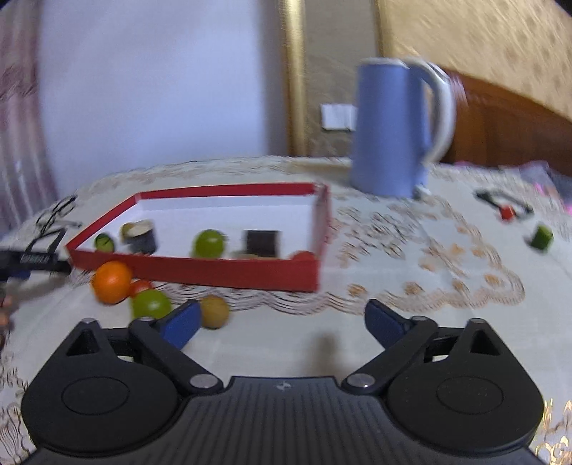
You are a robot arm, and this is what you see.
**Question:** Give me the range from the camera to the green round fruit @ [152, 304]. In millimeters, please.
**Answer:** 180 millimeters.

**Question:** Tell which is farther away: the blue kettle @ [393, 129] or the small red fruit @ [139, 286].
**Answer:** The blue kettle.

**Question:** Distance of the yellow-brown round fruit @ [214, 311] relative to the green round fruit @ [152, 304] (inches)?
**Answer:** 1.9 inches.

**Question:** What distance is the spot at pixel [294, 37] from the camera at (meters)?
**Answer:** 0.718 meters.

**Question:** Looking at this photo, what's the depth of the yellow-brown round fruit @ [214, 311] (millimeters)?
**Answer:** 185 millimeters.

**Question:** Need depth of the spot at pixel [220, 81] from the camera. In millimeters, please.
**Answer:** 871 millimeters.

